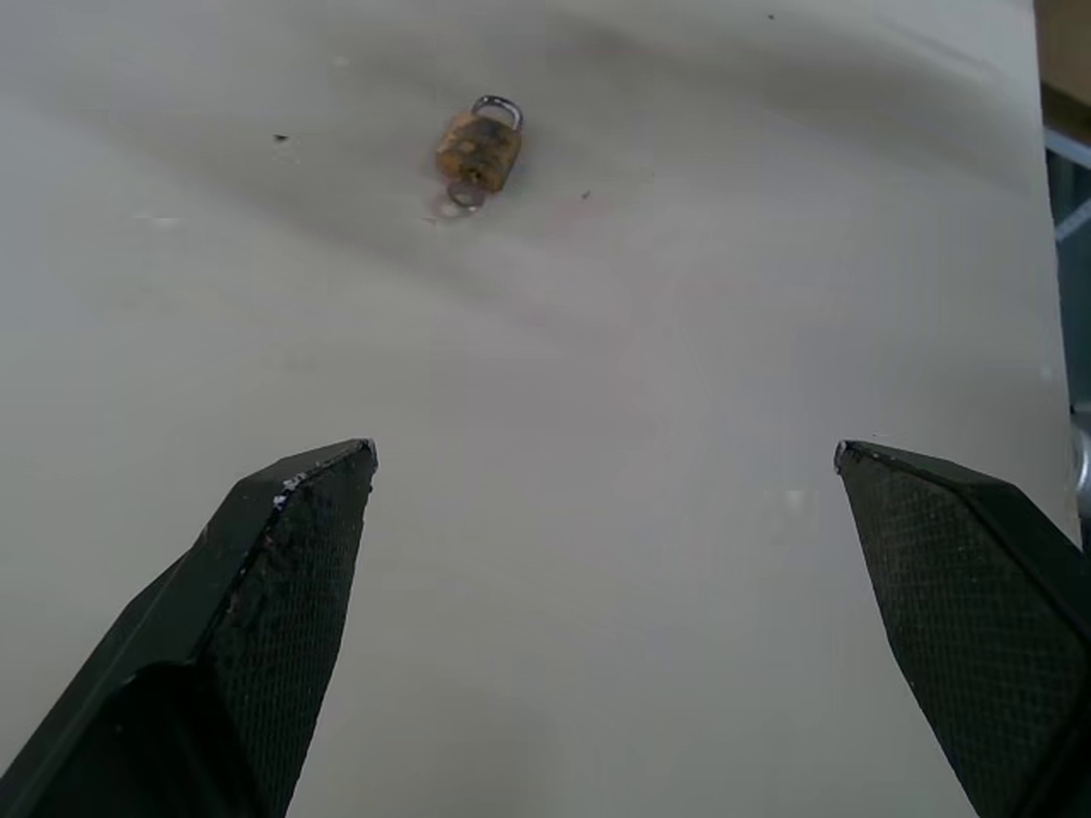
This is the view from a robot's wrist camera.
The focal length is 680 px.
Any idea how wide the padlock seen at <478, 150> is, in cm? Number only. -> 2.4
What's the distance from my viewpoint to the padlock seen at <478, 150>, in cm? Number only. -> 21.4
